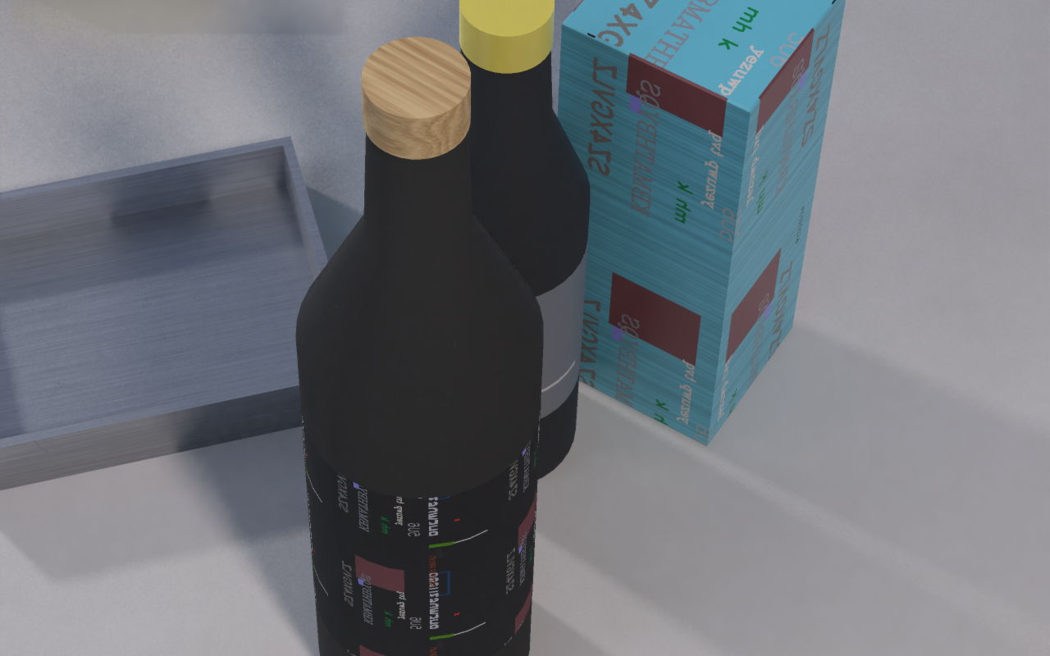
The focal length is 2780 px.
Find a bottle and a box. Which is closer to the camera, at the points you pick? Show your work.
Bottle: at (420, 391), depth: about 82.2 cm
Box: at (694, 190), depth: about 94.6 cm
Comparison: 82.2 < 94.6
Closer to the camera: bottle
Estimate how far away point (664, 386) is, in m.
1.041
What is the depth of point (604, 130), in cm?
95.1
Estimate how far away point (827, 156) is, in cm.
114.3
